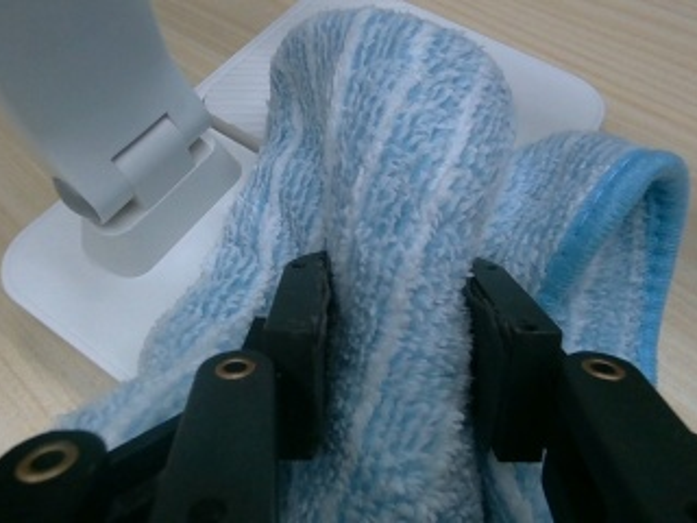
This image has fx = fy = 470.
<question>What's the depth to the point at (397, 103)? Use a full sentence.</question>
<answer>The z-distance from the camera to the point at (397, 103) is 8 cm.</answer>
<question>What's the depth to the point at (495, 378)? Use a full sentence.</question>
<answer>The z-distance from the camera to the point at (495, 378) is 7 cm.</answer>
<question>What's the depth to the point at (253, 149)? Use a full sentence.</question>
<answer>The z-distance from the camera to the point at (253, 149) is 17 cm.</answer>
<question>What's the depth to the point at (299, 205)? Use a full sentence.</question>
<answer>The z-distance from the camera to the point at (299, 205) is 10 cm.</answer>
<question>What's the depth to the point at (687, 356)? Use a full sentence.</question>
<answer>The z-distance from the camera to the point at (687, 356) is 14 cm.</answer>
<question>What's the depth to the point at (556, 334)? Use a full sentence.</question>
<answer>The z-distance from the camera to the point at (556, 334) is 7 cm.</answer>
